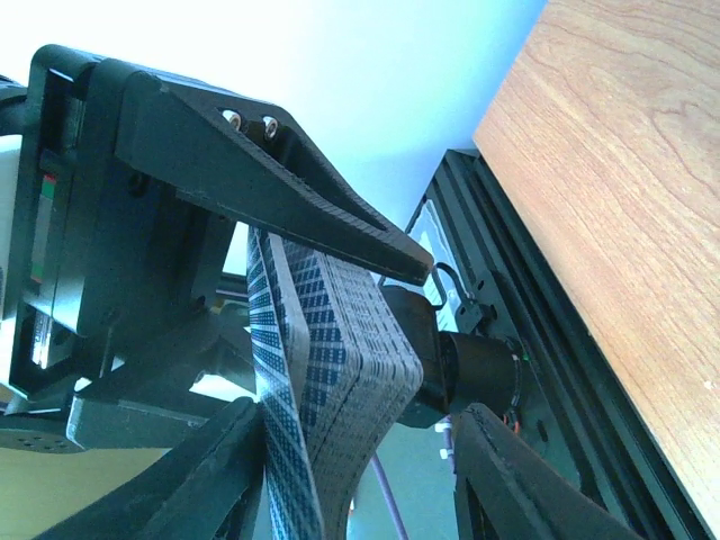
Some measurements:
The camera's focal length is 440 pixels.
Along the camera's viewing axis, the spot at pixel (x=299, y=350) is 82mm out.
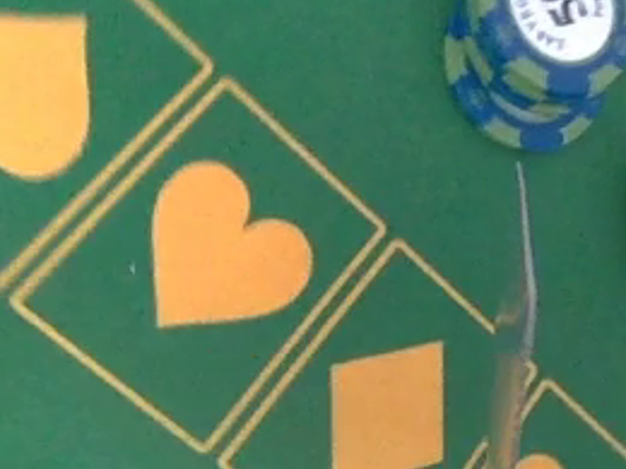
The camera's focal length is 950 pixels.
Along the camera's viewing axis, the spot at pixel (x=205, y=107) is 181mm out.
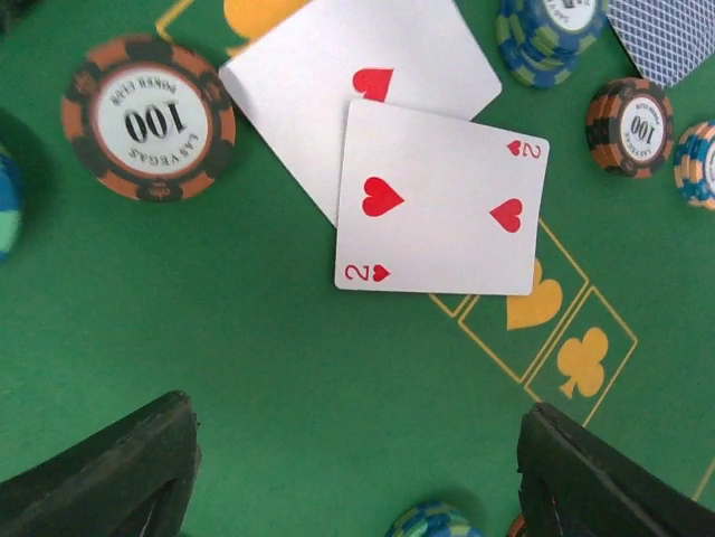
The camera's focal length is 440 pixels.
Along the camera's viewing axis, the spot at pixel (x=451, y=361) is 165mm out.
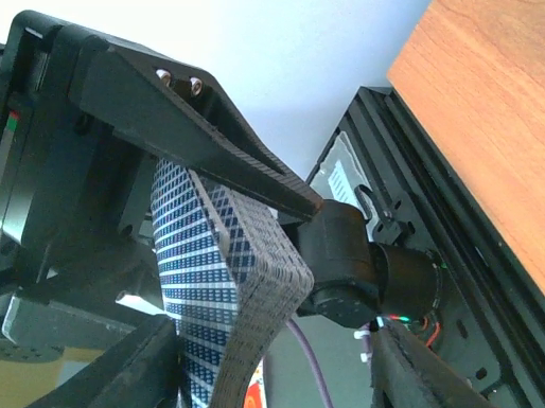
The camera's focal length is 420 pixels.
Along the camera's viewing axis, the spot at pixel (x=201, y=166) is 119mm out.
